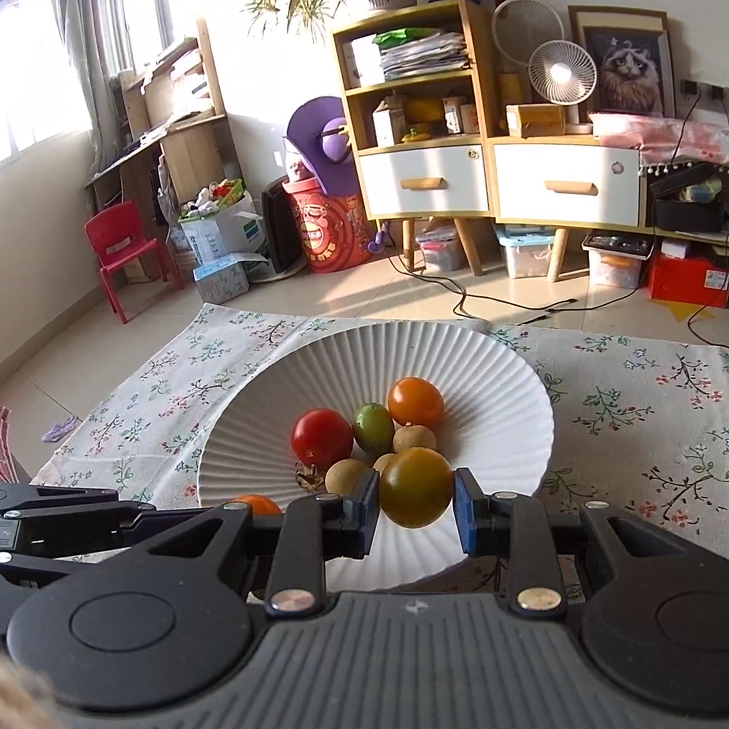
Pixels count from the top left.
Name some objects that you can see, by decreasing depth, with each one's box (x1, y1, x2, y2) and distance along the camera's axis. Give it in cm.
- red plastic chair: [85, 201, 184, 324], 148.2 cm
- red bucket: [282, 178, 373, 273], 128.6 cm
- purple hat: [285, 96, 359, 197], 106.4 cm
- white fan: [529, 40, 598, 134], 77.6 cm
- orange tomato: [387, 377, 444, 428], 24.6 cm
- green tomato: [353, 403, 395, 458], 24.5 cm
- red tomato: [290, 408, 353, 470], 23.1 cm
- white plate: [198, 321, 553, 590], 23.1 cm

